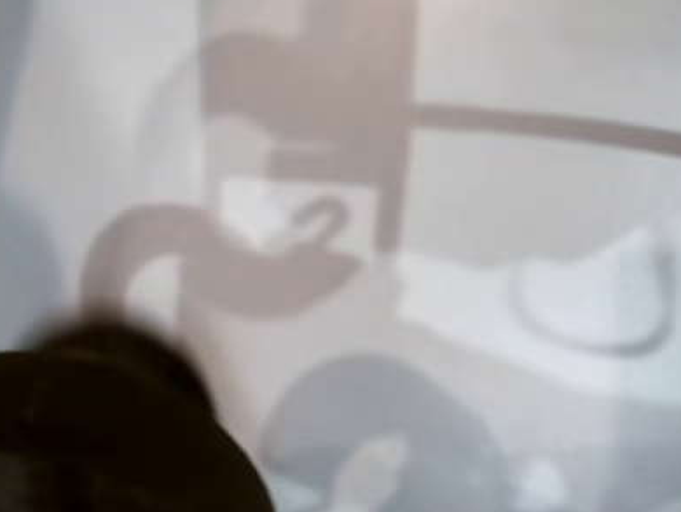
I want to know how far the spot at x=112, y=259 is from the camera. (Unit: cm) 17.0 centimetres.
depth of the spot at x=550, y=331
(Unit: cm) 13.6 centimetres.
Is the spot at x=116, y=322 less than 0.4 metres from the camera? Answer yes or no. Yes.
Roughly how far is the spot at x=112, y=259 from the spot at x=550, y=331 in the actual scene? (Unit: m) 0.117 metres.
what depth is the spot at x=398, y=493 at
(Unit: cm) 16.2 centimetres.
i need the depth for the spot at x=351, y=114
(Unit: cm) 13.6 centimetres.
